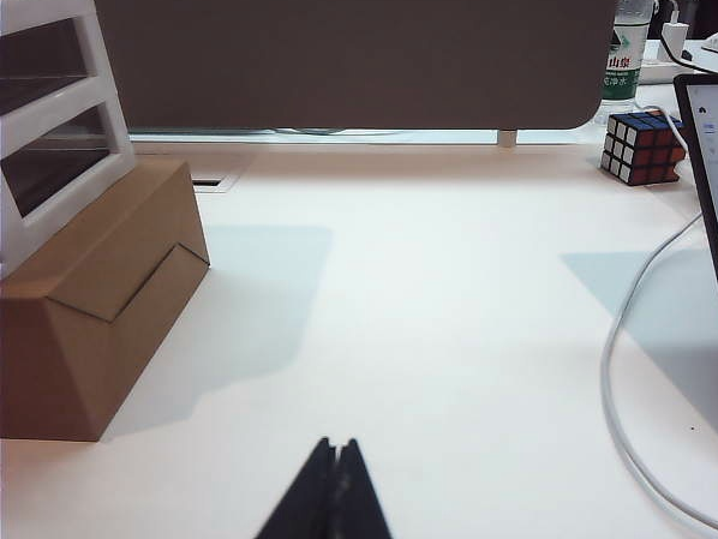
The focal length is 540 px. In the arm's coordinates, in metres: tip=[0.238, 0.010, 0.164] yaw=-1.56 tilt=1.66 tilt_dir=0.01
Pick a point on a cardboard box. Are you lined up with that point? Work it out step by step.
Cardboard box: pixel (89, 307)
Spot straight below the gripper: below the image
Gap right in the image ≈ -0.148 m
Gap up in the image ≈ 0.164 m
Image right, in the arm's axes = (cos(yaw), sin(yaw)) = (cos(-1.56), sin(-1.56)) = (0.011, -1.000)
Image up, in the arm's axes = (-sin(yaw), cos(yaw)) = (1.000, 0.011)
Move = gap right × image right + gap up × image up = -0.148 × (0.011, -1.000) + 0.164 × (1.000, 0.011) = (0.162, 0.150) m
Target = tip + move = (0.238, 0.010) + (0.162, 0.150) = (0.400, 0.160) m
Length of the move = √(0.162² + 0.150²) = 0.221 m
Lined up (within 0.02 m)? 0.221 ≥ 0.02, so no
